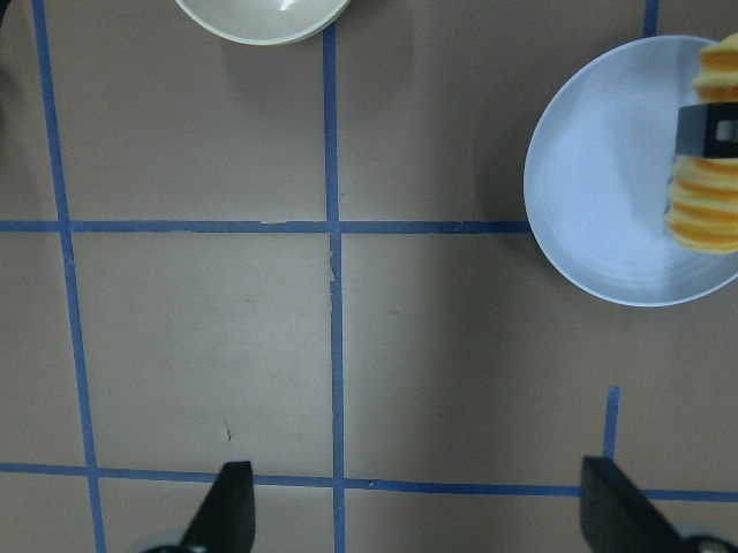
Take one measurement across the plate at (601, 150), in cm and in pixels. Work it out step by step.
Actual span ≈ 19.4 cm
Opposite edges: (610, 51), (640, 305)
Span in pixels = √((640 - 610)² + (305 - 51)²) = 256 px
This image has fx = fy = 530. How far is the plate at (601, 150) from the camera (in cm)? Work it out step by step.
Depth = focal length × actual span / span in pixels = 530 × 19.4 / 256 = 40.2 cm
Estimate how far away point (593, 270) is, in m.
0.435
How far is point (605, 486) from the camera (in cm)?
12.9
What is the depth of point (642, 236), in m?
0.436
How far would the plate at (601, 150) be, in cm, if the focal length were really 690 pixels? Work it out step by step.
Depth = focal length × actual span / span in pixels = 690 × 19.4 / 256 = 52.3 cm
